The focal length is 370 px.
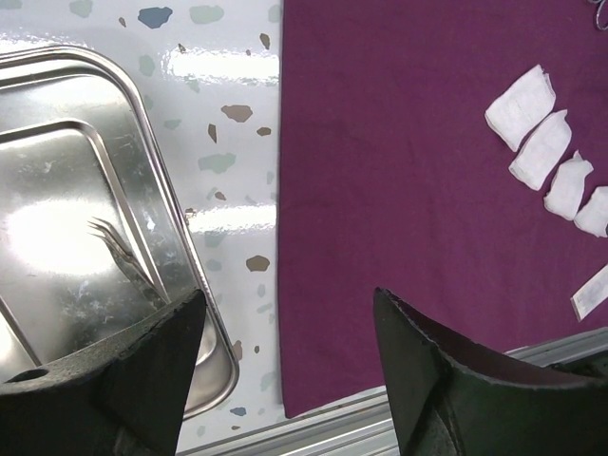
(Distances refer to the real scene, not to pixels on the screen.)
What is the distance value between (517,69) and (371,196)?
178 millimetres

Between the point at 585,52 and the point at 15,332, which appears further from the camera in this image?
the point at 585,52

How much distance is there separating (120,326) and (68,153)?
0.124 meters

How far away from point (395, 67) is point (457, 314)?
259 millimetres

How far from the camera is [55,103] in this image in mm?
213

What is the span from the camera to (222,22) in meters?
0.233

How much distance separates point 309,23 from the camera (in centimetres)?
25.1

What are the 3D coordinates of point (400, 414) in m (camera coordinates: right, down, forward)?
(0.027, 0.055, 0.109)

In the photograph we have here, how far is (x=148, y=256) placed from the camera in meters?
0.259

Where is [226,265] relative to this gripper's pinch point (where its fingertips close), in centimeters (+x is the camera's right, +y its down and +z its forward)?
(-5.6, 0.2, 13.5)

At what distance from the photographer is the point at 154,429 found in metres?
0.096

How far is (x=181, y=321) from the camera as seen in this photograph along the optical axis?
4.65 inches

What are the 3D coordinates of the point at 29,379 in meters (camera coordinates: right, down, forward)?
(-0.052, 0.027, 0.068)

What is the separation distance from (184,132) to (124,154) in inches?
1.57

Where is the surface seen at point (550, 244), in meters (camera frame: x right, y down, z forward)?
(0.274, 0.015, 0.418)

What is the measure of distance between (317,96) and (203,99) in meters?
0.081

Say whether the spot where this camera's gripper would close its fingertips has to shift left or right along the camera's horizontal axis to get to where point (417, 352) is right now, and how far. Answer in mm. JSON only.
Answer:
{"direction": "right", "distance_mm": 35}

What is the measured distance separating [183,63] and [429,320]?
8.46 inches

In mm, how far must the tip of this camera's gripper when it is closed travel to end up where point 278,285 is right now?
157

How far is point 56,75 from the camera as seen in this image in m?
0.210

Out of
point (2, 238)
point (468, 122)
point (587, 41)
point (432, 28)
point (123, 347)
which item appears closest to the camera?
point (123, 347)

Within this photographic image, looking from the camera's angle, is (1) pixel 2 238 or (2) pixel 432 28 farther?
(2) pixel 432 28

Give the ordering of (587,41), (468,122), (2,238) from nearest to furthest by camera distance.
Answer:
(2,238) → (468,122) → (587,41)

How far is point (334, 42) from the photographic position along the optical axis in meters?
0.262

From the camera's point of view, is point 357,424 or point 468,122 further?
point 357,424

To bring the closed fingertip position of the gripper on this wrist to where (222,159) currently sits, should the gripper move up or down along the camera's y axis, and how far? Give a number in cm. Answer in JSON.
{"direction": "up", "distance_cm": 7.5}

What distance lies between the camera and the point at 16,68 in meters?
0.202
